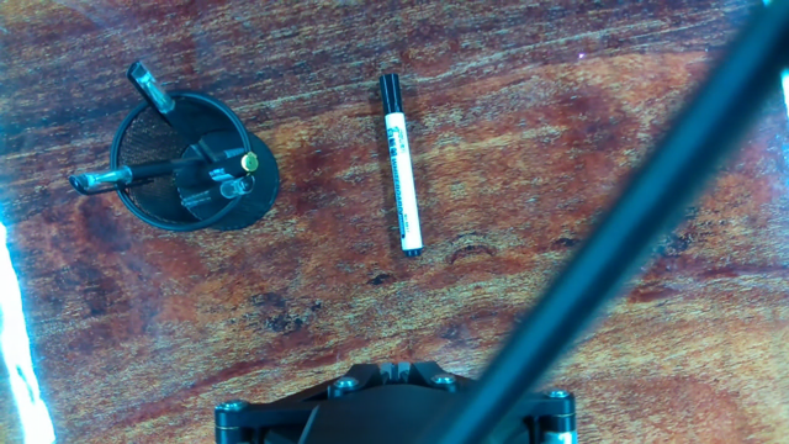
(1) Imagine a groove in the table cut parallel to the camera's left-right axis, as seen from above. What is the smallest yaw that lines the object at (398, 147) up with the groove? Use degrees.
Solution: 83 deg
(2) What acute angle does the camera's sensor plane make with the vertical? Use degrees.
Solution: 87 deg
